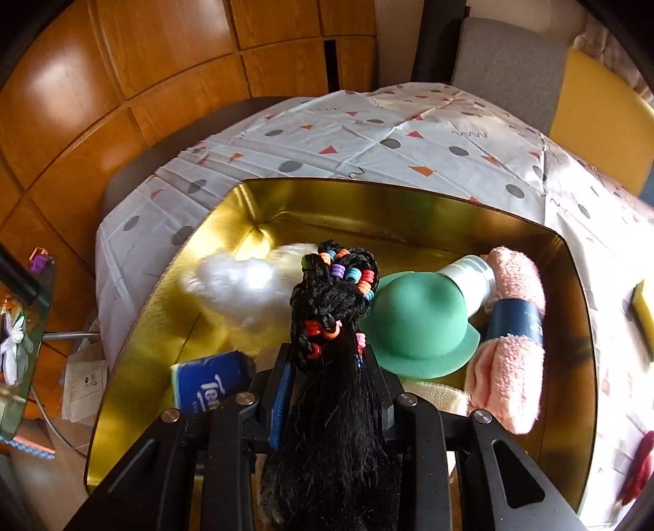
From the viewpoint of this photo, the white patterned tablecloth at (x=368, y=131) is 32.6 cm away.
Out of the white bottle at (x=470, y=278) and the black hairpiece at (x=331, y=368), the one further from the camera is the white bottle.
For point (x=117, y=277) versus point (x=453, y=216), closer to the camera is point (x=453, y=216).
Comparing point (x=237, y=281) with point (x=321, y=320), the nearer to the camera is point (x=321, y=320).
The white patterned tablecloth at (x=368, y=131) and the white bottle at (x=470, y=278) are 30.3 cm apart.
